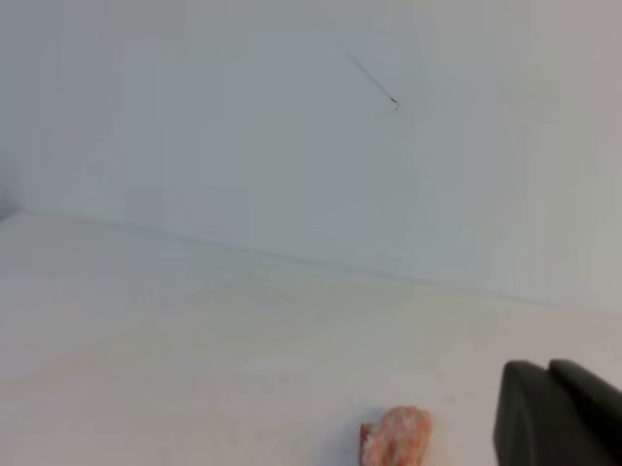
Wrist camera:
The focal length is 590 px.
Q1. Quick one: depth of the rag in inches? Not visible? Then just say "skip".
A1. 15.9

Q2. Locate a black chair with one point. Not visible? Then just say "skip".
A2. skip

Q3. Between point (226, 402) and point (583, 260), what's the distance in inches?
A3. 13.4

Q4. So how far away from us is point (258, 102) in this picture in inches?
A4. 22.9

